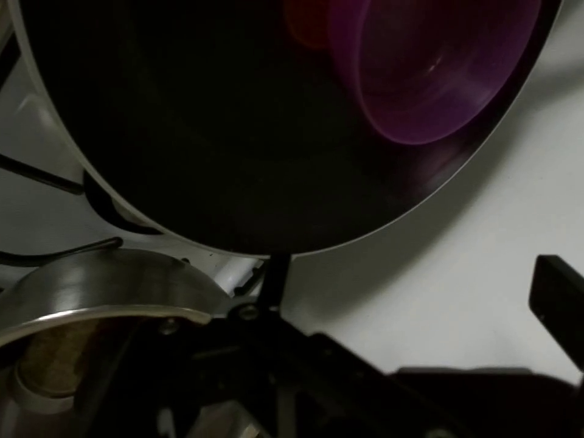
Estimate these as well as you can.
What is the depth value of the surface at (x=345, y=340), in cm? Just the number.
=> 45.4
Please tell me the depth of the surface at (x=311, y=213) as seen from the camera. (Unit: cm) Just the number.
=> 29.1
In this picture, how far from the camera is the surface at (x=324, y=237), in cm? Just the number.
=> 29.2
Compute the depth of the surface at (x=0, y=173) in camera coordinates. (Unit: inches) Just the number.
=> 10.5
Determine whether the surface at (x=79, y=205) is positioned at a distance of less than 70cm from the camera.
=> Yes.
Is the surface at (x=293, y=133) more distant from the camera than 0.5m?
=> No.
